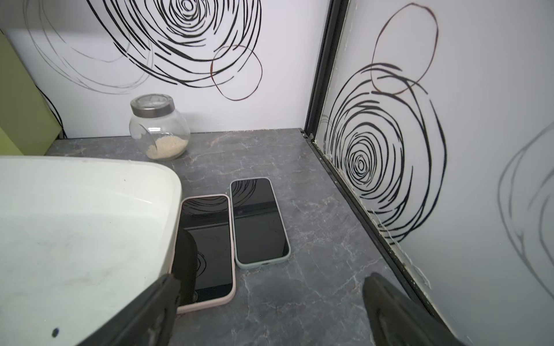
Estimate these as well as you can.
Q: Is the pink case seen at (222, 300) within a radius of 30cm around the gripper fingertips?
(a) No
(b) Yes
A: b
Q: How close are the fingertips to the phone seen at (262, 246), distance-wise?
(a) 17.2cm
(b) 8.5cm
(c) 35.1cm
A: a
